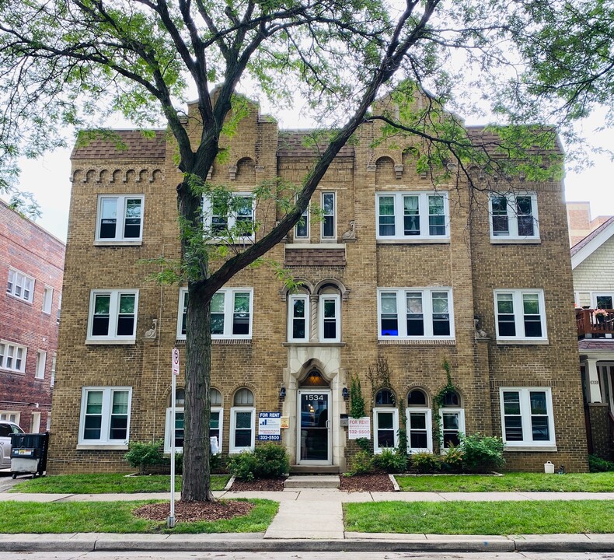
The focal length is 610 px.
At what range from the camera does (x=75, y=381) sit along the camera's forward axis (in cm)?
1873

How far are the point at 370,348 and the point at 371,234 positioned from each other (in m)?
3.56

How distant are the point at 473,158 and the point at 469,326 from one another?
610 cm

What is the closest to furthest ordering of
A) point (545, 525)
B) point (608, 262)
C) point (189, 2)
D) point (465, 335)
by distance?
1. point (545, 525)
2. point (189, 2)
3. point (465, 335)
4. point (608, 262)

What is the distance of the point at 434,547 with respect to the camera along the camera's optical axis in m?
9.36

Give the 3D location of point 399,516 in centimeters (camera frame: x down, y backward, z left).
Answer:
(419, -1082, -163)

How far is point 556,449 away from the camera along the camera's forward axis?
17859 millimetres

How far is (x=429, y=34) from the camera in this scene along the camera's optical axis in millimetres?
13102

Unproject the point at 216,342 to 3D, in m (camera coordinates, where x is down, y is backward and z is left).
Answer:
(1.91, -18.58, 2.76)

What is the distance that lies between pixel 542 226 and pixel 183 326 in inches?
461

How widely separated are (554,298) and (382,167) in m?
6.73

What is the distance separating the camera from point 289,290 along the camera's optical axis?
18.8 metres

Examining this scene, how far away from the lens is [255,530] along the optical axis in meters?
10.1

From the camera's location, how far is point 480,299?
61.9 feet

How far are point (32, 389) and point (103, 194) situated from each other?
556 inches

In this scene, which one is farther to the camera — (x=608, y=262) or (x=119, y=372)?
(x=608, y=262)

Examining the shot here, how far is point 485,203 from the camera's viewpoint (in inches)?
762

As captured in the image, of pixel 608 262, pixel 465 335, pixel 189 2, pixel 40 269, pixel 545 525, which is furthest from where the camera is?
pixel 40 269

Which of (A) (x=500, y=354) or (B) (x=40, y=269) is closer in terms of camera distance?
(A) (x=500, y=354)

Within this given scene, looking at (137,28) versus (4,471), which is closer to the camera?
(137,28)

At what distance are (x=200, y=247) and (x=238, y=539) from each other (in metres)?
5.15

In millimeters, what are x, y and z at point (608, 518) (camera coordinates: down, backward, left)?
(4112, -10523, -5212)

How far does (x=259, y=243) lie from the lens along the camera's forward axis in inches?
483
